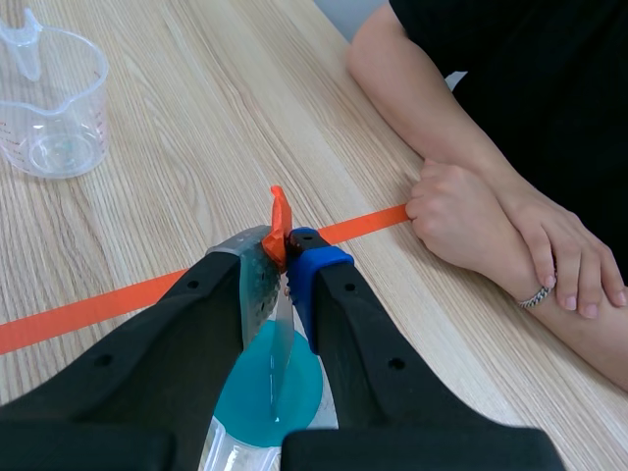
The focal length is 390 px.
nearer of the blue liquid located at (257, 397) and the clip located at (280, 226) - The clip.
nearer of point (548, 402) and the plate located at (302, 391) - The plate located at (302, 391).
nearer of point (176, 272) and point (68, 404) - Point (68, 404).
